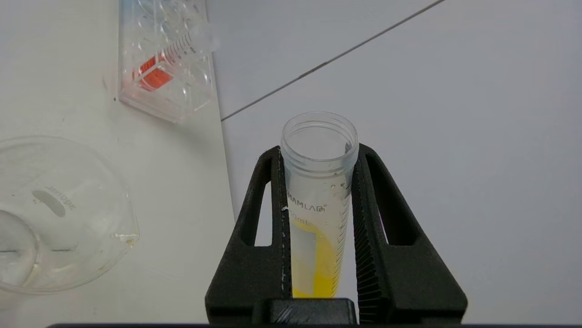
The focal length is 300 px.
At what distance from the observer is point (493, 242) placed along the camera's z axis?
28.5 centimetres

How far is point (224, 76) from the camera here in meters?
0.51

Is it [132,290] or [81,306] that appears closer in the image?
[81,306]

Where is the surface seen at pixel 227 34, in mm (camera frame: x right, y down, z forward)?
(-119, -240, 532)

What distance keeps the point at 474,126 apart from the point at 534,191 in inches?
3.25

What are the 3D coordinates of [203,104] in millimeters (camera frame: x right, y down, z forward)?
(-140, -99, 460)

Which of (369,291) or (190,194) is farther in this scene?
(190,194)

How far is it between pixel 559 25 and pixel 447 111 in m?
0.13

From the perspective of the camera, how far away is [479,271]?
285 mm

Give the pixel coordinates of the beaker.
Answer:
(59, 218)

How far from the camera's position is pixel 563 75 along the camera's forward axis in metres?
0.28

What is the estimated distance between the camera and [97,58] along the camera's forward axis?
1.048 feet

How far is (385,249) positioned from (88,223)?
26.5 cm

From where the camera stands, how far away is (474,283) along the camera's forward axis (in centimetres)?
28.6

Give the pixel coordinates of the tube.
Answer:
(318, 192)

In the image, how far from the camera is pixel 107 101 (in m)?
0.31

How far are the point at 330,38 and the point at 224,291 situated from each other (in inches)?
16.39

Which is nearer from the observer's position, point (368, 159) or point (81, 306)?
point (368, 159)

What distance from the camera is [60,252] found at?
0.743 ft
